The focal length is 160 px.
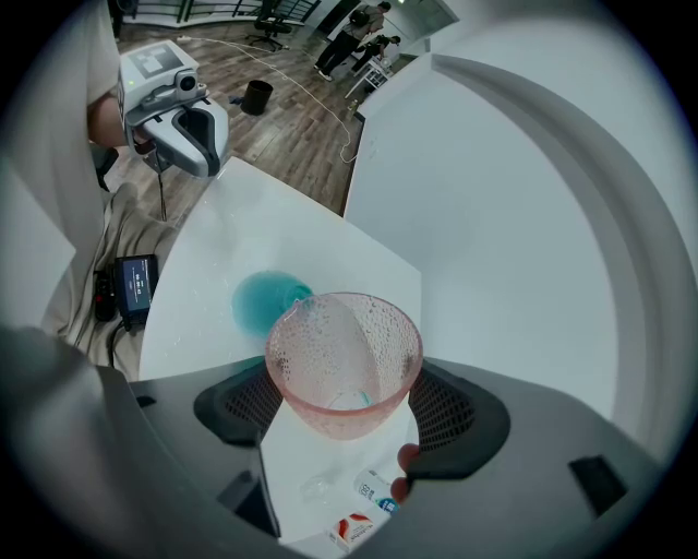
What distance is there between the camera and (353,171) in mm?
1550

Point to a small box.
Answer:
(349,532)

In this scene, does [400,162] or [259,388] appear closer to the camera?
[259,388]

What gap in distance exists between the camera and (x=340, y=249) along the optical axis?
1.140ft

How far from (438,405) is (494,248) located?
595mm

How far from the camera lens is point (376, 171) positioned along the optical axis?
3.896 feet

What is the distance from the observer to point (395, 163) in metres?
1.035

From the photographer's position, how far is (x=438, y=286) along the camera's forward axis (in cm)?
54.6

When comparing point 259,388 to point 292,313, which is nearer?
point 259,388

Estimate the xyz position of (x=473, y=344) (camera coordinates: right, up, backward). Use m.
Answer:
(0.376, -0.201, -0.395)

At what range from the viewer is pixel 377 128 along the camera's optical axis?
1.575 meters

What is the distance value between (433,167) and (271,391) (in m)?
1.066

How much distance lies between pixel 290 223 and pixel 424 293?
1.694 ft

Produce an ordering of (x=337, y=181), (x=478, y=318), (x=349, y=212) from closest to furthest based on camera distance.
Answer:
(x=478, y=318) → (x=349, y=212) → (x=337, y=181)

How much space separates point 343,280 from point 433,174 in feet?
2.679

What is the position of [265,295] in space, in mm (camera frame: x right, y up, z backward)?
(-65, -16, -127)

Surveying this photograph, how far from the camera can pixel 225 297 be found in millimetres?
200

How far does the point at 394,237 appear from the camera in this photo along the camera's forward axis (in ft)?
2.629

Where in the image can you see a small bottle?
(374, 489)
